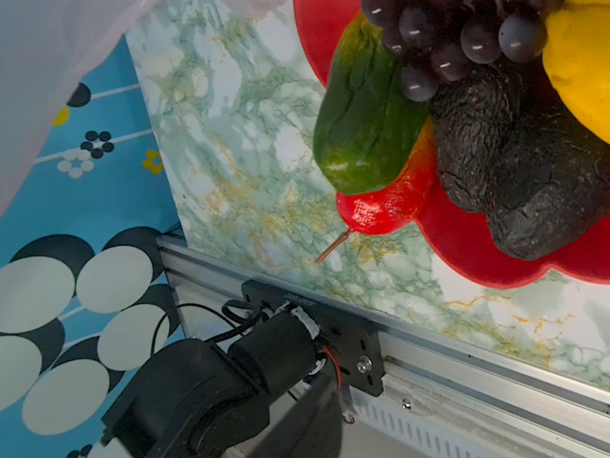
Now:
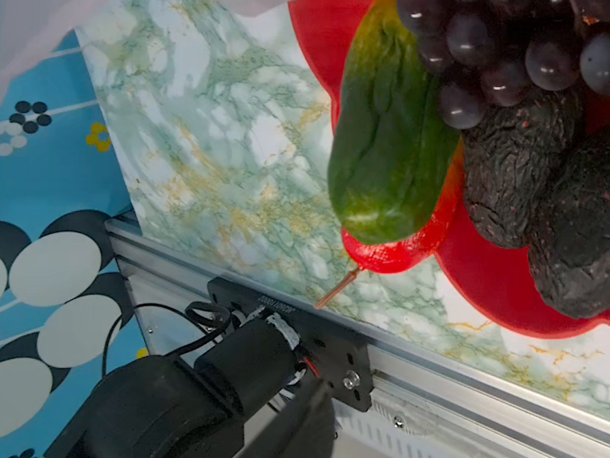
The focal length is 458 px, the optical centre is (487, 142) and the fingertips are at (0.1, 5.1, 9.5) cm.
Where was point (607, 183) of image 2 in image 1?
[538, 141]
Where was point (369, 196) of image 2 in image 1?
[340, 148]
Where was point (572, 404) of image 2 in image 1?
[553, 370]
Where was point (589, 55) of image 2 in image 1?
[502, 31]
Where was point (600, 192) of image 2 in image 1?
[532, 148]
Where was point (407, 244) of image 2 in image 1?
[388, 207]
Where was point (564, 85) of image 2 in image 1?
[492, 58]
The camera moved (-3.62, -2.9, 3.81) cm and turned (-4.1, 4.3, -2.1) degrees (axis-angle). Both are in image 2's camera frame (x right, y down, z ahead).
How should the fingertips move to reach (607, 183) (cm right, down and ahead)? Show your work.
Match in image 1: (538, 141)
Lens distortion: small
Without the rotation = (538, 141) rotated by (4.1, -4.3, 2.1) degrees = (504, 109)
Shift in x = 504 - 607 = -103 px
Pixels from centre = 504 - 487 = 17 px
Depth = (focal length · move right - pixels from centre · move ahead) / shift = (458 · (-3.62) - 17 · 3.81) / (-103) = (-1657.96 - 64.77) / (-103) = -1722.73 / (-103) = 16.7 cm
Right of the camera = (x - centre x) · depth / focal length = (607 - 487) · 16.7 / 458 = 4.4 cm
Down from the camera = (y - centre y) · depth / focal length = (183 - 142) · 16.7 / 458 = 1.5 cm
Offset = (right, down, depth) - fingertips = (4.4, 1.5, 16.7) - (0.1, 5.1, 9.5) = (4.3, -3.6, 7.2) cm
Is that point where the fingertips would close? no
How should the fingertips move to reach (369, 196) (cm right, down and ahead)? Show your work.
Match in image 1: (340, 148)
Lens distortion: small
Without the rotation = (340, 148) rotated by (4.1, -4.3, 2.1) degrees = (301, 109)
Shift in y = 109 - 196 = -87 px
Pixels from centre = 109 - 142 = -33 px
Depth = (focal length · move down - pixels from centre · move ahead) / shift = (458 · (-2.9) - (-33) · 3.81) / (-87) = (-1328.2 - (-125.73)) / (-87) = -1202.47 / (-87) = 13.8 cm
Right of the camera = (x - centre x) · depth / focal length = (369 - 487) · 13.8 / 458 = -3.6 cm
Down from the camera = (y - centre y) · depth / focal length = (196 - 142) · 13.8 / 458 = 1.6 cm
Offset = (right, down, depth) - fingertips = (-3.6, 1.6, 13.8) - (0.1, 5.1, 9.5) = (-3.7, -3.5, 4.3) cm
Is that point where the fingertips would close? no
